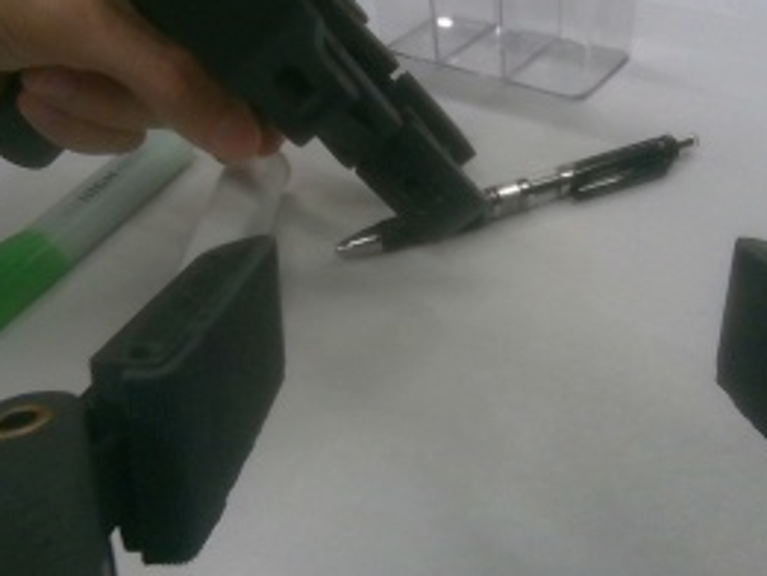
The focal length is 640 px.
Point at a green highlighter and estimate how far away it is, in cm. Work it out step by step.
Position in the image: (30, 260)
Edge pixels: (43, 215), (79, 258)
Size in the image = sqrt((79 - 43)^2 + (258 - 215)^2) = 56 px
Physical size ≈ 2.1 cm
Distance from the camera = focal length * physical size / size in the image = 640 * 2.1 / 56 = 24.0 cm
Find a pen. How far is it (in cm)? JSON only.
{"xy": [633, 163], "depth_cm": 24.9}
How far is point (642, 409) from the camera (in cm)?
17.4
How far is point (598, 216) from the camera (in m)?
0.24
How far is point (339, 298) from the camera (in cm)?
21.6
